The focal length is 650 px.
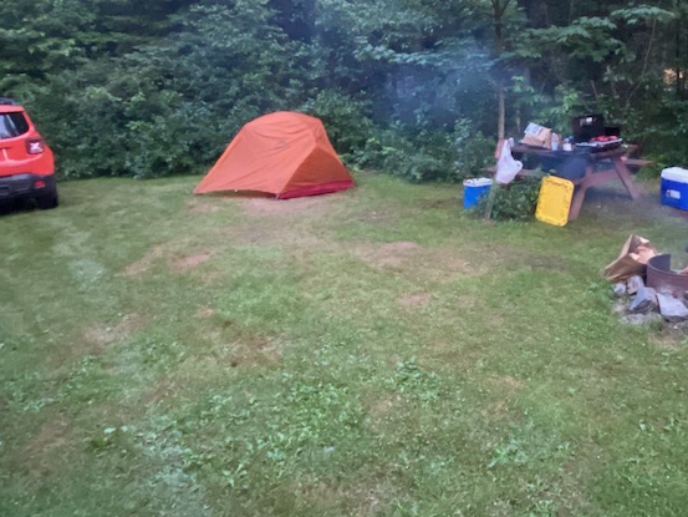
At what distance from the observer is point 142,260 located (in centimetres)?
658

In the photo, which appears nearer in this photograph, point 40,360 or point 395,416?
point 395,416

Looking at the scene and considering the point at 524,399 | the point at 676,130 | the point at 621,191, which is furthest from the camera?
the point at 676,130

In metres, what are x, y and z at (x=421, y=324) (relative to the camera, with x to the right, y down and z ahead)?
(0.57, 0.43, 4.61)

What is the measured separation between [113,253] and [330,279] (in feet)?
7.81

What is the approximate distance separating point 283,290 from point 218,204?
139 inches

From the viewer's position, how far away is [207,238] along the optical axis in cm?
714

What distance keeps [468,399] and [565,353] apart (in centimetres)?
79

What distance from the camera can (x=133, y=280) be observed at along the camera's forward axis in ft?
19.8

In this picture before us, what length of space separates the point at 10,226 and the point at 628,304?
6.82 metres

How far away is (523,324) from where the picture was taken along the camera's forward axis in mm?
4410

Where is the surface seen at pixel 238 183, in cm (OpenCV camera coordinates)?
(-130, -105, 915)

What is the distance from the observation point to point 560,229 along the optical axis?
6.53 m

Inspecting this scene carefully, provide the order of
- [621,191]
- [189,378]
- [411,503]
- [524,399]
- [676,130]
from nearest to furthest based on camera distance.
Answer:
[411,503]
[524,399]
[189,378]
[621,191]
[676,130]

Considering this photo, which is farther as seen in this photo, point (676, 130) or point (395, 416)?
point (676, 130)

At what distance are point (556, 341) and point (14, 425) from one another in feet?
9.70

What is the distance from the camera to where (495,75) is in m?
7.54

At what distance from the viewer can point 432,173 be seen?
9.54 meters

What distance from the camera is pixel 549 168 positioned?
24.0 feet

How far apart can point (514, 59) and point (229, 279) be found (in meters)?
4.27

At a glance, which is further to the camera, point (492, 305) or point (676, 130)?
point (676, 130)

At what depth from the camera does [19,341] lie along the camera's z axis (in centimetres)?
500

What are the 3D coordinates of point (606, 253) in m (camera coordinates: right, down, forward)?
(2.40, -0.03, 5.66)
